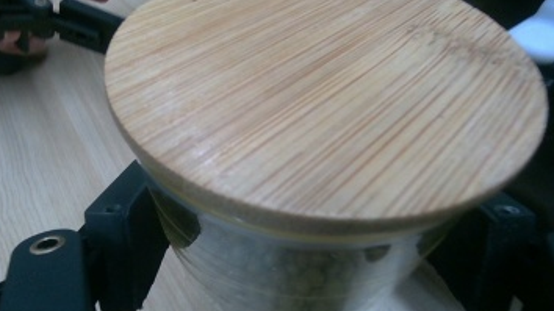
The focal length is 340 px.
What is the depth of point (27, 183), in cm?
18.8
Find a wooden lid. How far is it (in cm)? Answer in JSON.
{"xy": [326, 97], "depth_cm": 5.5}
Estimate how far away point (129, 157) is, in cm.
19.8
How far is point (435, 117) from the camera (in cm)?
5.3
